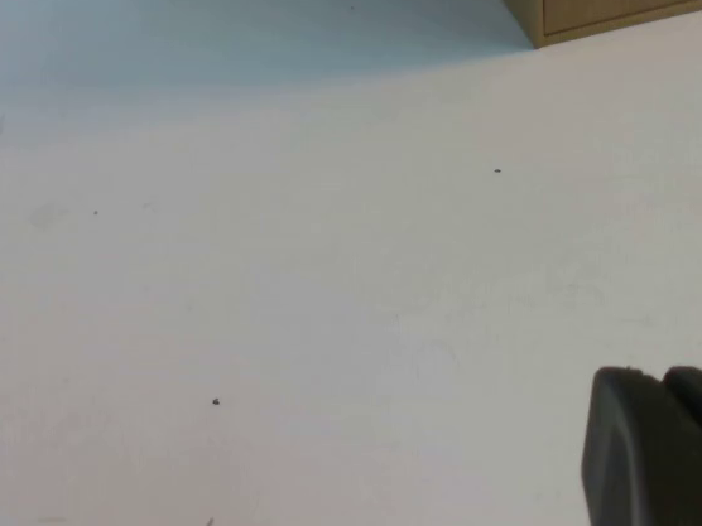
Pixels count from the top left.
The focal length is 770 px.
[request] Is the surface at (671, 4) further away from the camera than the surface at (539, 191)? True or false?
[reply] True.
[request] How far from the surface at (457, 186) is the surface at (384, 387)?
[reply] Approx. 0.110 meters.
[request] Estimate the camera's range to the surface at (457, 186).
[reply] Approx. 0.338 meters.
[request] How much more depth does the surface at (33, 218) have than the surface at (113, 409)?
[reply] Approx. 0.100 meters.
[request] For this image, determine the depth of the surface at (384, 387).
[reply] Approx. 0.269 meters.
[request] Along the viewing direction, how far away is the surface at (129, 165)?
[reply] Approx. 0.406 meters.
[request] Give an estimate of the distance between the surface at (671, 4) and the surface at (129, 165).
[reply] Approx. 0.290 meters.
